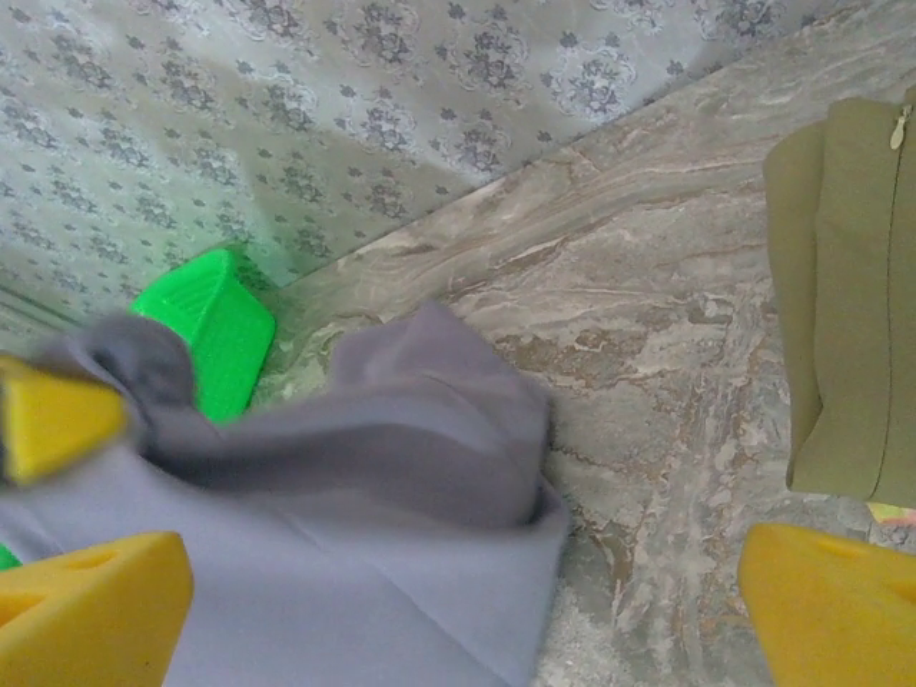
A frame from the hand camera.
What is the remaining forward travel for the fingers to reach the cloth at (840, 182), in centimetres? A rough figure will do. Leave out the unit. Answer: 18
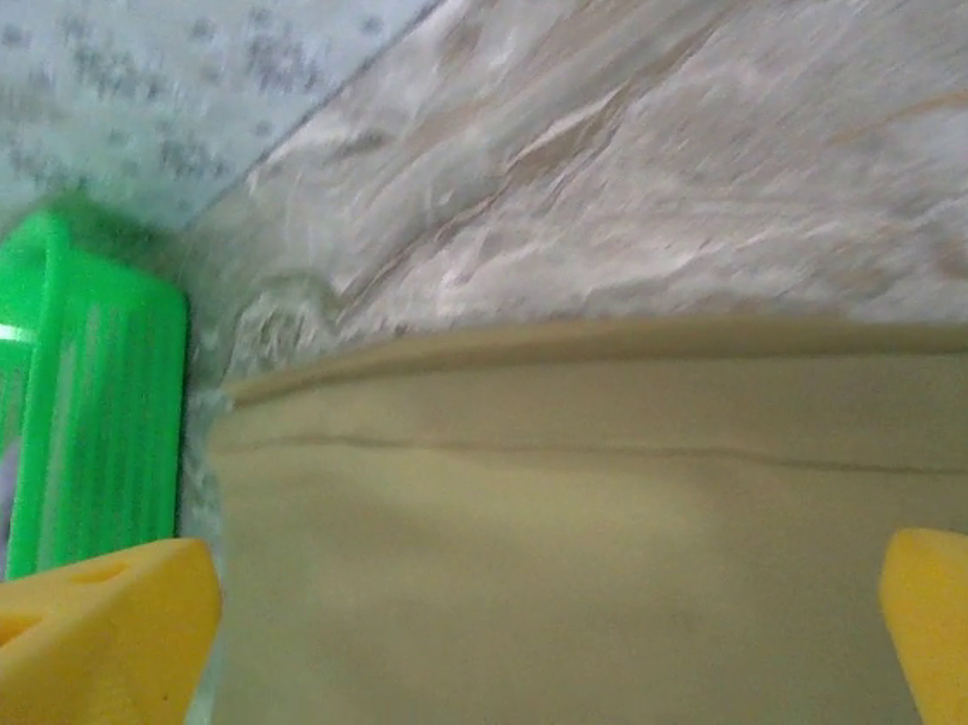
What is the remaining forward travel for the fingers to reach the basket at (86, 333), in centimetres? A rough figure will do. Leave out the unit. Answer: 30
